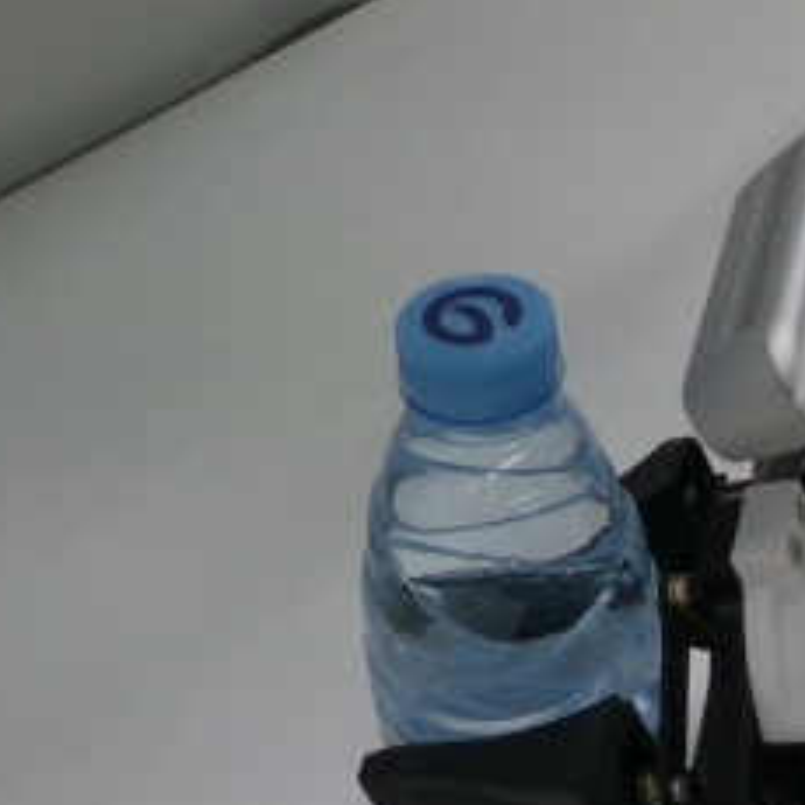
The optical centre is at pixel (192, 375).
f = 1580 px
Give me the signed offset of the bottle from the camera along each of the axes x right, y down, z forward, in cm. (6.0, 3.6, 30.3)
